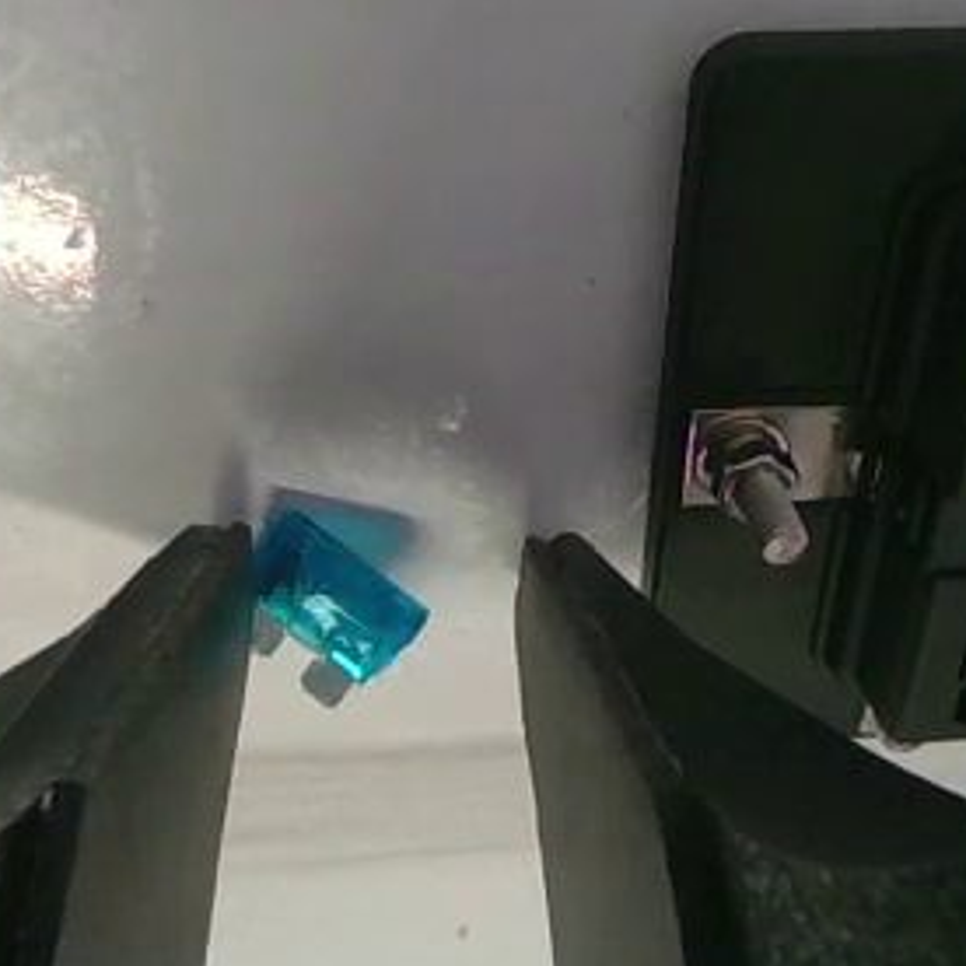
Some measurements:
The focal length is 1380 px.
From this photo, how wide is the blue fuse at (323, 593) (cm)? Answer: Somewhere near 1.2 cm.
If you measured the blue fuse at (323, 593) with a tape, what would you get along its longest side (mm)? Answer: Probably 19 mm.
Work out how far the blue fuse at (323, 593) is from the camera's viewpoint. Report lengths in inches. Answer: It's about 5.8 in away.
